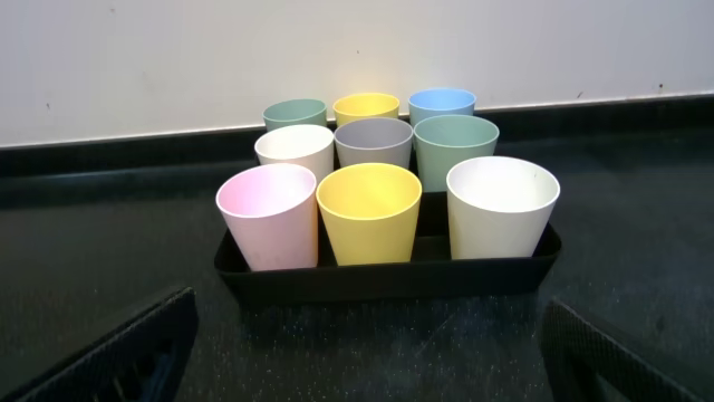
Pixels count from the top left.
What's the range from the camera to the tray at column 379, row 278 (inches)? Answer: 11.8 inches.
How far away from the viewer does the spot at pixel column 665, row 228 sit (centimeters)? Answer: The depth is 37.6 centimeters.
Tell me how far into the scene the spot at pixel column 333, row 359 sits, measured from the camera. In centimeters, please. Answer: It's roughly 27.5 centimeters from the lens.
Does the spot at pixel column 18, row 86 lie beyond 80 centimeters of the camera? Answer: no
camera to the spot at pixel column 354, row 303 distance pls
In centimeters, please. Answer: About 32.1 centimeters.
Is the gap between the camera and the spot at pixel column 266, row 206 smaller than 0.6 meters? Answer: yes
